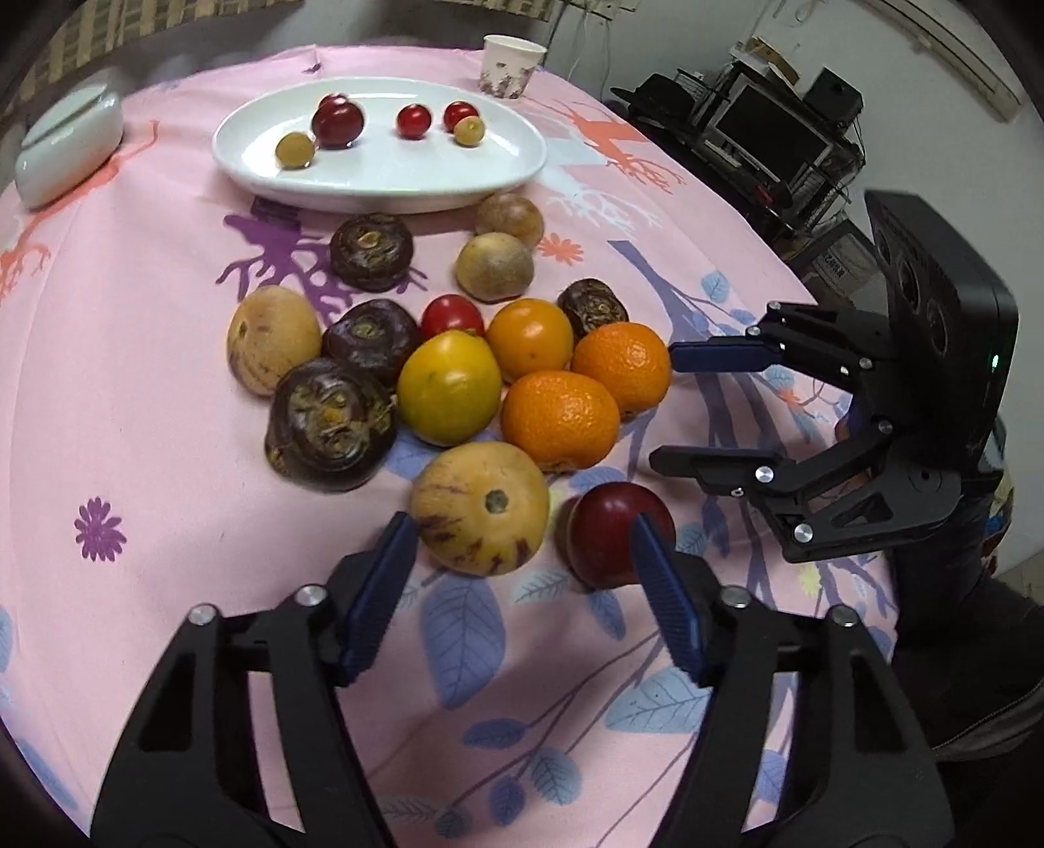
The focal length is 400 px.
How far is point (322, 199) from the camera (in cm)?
16.6
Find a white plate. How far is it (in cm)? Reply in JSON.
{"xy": [385, 172], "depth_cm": 22.8}
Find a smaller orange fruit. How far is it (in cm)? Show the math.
Pixel: (625, 354)
Opposite edges: (593, 331), (663, 397)
Apparent size = √((663 - 593)² + (397 - 331)²) = 96 px
Physical size ≈ 4.2 cm
Depth = focal length × physical size / apparent size = 400 × 4.2 / 96 = 17.5 cm
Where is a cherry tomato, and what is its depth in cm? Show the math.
Pixel: (451, 310)
Opposite edges: (421, 318), (481, 314)
Apparent size = √((481 - 421)² + (318 - 314)²) = 60 px
Physical size ≈ 2.5 cm
Depth = focal length × physical size / apparent size = 400 × 2.5 / 60 = 16.7 cm
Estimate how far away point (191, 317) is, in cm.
13.7
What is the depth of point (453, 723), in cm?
10.3
